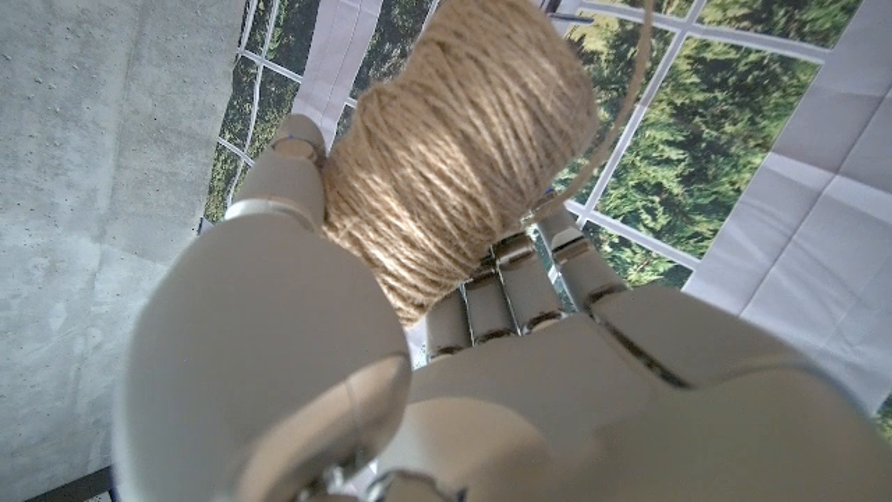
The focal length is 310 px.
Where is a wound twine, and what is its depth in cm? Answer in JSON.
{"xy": [466, 134], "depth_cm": 8.6}
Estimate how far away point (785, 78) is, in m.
0.293
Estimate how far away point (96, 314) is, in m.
0.822
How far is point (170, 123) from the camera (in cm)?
76.4
